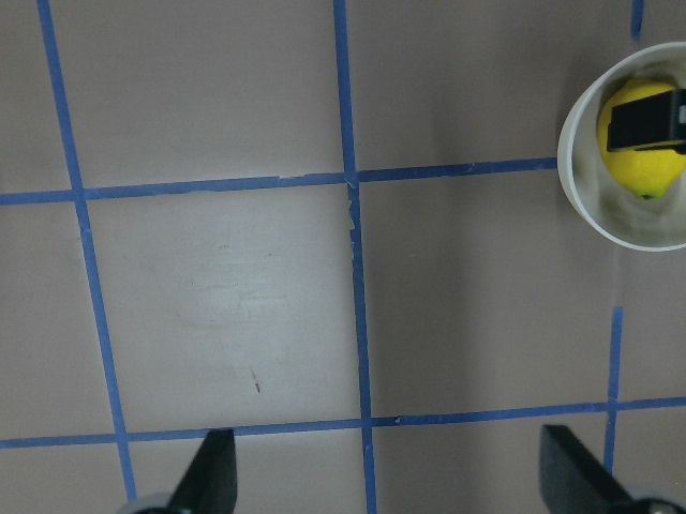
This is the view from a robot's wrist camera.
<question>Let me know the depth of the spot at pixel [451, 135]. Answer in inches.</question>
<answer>16.8in.</answer>
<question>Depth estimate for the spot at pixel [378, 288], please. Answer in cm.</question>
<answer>45.7cm.</answer>
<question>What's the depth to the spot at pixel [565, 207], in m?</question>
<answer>0.442m.</answer>
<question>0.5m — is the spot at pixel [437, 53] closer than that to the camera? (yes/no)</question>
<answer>Yes.</answer>
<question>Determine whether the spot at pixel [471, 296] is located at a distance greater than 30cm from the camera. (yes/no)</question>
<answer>Yes.</answer>
